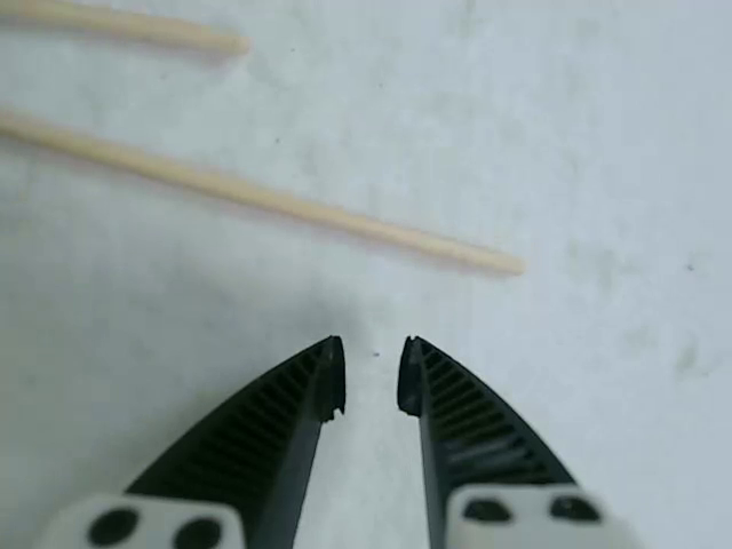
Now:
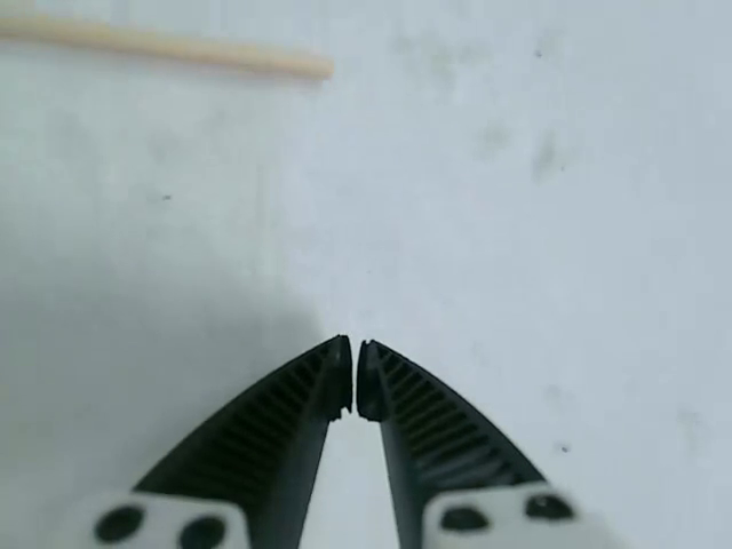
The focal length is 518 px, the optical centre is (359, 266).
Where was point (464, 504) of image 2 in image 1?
on the gripper
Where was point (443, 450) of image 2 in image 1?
on the gripper
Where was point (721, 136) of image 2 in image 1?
out of view
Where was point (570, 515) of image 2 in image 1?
on the gripper
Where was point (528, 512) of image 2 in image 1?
on the gripper
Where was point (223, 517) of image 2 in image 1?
on the gripper
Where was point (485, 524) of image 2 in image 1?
on the gripper
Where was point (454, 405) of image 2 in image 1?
on the gripper
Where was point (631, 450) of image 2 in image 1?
out of view
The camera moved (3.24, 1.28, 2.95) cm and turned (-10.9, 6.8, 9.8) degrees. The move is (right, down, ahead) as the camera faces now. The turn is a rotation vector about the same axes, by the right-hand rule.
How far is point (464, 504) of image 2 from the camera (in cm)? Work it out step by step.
In image 1: it moves with the camera, so can't triangulate
Depth ≈ 7.7 cm
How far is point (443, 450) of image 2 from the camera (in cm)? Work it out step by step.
In image 1: it moves with the camera, so can't triangulate
Depth ≈ 9.1 cm
